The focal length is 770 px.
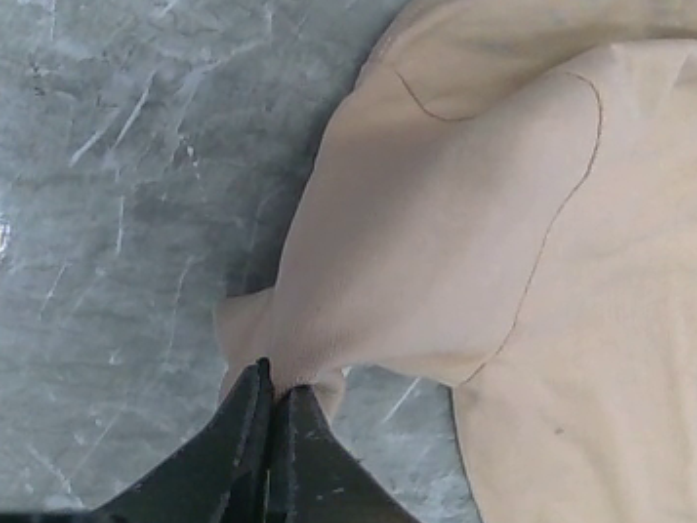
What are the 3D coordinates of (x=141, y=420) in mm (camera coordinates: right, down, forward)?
(-78, 60, 282)

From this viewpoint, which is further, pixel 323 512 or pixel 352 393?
pixel 352 393

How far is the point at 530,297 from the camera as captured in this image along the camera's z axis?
0.32 metres

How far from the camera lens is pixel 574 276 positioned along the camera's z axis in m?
0.32

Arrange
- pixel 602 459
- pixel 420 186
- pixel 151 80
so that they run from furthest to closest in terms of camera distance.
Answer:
pixel 602 459 → pixel 151 80 → pixel 420 186

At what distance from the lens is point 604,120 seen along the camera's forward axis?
0.29m

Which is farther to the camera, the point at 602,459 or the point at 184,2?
the point at 602,459

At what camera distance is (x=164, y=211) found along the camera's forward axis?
0.26m

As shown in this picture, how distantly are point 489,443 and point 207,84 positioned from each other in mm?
196

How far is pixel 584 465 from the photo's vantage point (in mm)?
359

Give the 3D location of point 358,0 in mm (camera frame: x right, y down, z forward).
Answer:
(3, -88, 263)

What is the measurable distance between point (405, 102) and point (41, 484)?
0.634 feet

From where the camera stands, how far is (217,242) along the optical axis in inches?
10.70

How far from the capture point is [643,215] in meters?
0.32

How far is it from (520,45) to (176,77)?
123 mm

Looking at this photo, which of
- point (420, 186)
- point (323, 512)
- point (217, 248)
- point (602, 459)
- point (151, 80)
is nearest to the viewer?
point (323, 512)

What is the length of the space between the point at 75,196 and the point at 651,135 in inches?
8.71

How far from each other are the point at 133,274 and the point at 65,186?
0.04 metres

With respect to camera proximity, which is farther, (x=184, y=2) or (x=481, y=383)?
(x=481, y=383)

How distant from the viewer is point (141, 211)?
10.21 inches

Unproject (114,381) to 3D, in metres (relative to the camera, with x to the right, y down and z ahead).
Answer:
(-0.086, 0.044, 0.274)

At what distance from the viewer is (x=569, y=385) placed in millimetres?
341

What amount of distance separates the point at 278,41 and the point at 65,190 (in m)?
0.09
